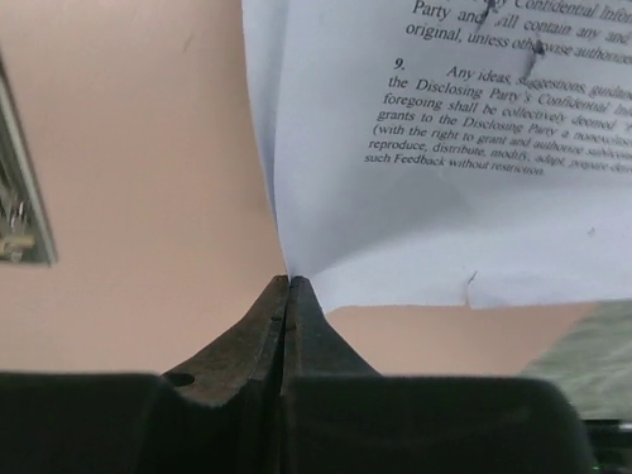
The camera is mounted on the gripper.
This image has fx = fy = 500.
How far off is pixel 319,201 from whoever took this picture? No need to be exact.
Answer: The estimated depth of pixel 319,201 from the camera is 14 cm.
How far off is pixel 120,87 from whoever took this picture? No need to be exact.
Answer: The estimated depth of pixel 120,87 from the camera is 12 cm.
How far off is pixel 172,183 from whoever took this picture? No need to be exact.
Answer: The estimated depth of pixel 172,183 from the camera is 14 cm.
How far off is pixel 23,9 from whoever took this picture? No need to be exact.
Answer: The estimated depth of pixel 23,9 from the camera is 10 cm.
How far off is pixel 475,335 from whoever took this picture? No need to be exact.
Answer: The estimated depth of pixel 475,335 from the camera is 21 cm.
